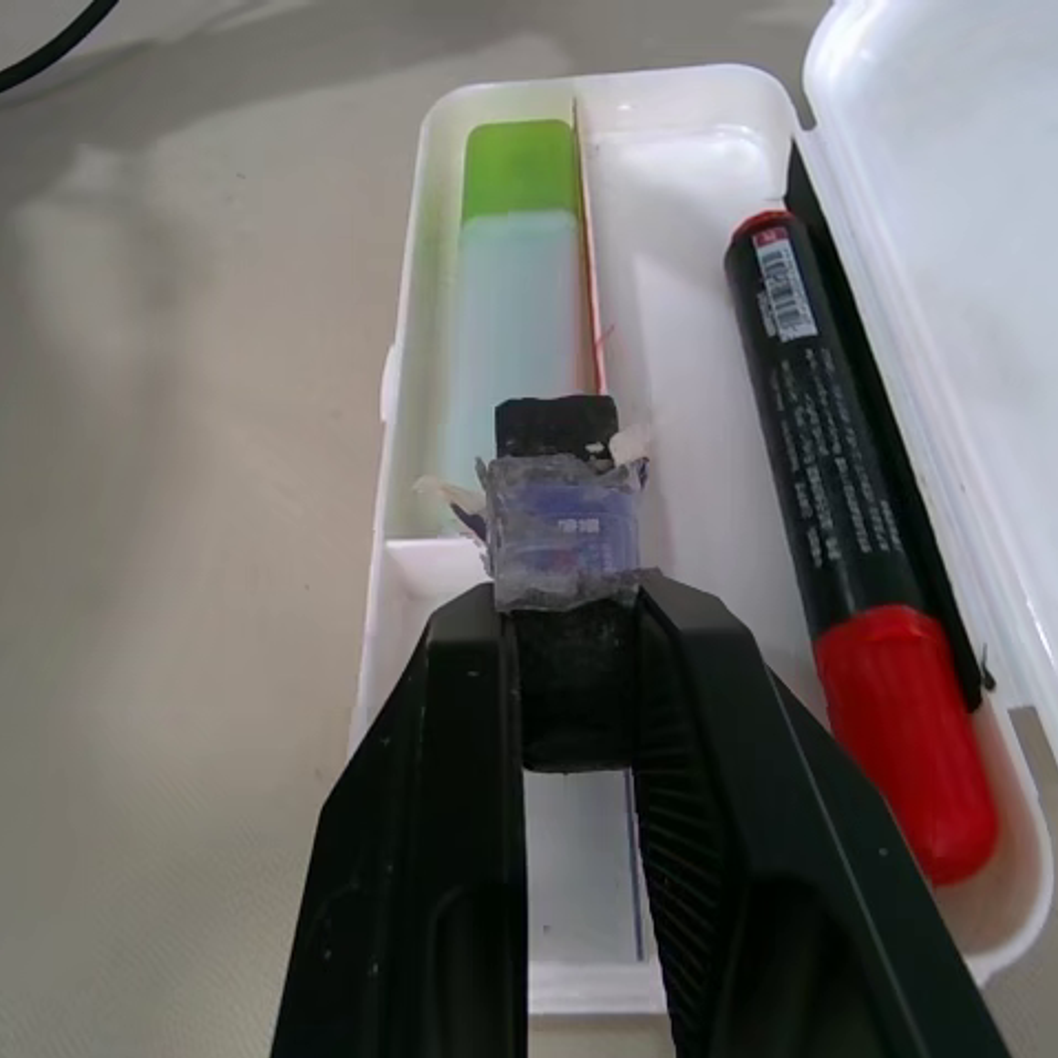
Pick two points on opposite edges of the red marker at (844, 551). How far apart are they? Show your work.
Real span: about 1.7 cm
Edge pixels: (796, 566), (900, 536)
Span in pixels = sqrt((900 - 796)^2 + (566 - 536)^2) = 108 px
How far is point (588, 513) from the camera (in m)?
0.097
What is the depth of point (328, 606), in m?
0.184
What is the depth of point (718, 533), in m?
0.179
